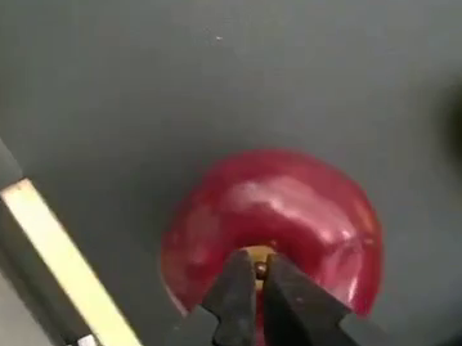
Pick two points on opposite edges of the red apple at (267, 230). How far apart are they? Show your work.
True size ≈ 6.2 cm
Edge pixels: (169, 230), (381, 231)
Apparent size = √((381 − 169)² + (231 − 230)²) = 212 px
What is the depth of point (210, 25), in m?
0.174
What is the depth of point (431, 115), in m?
0.188
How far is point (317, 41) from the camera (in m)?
0.178
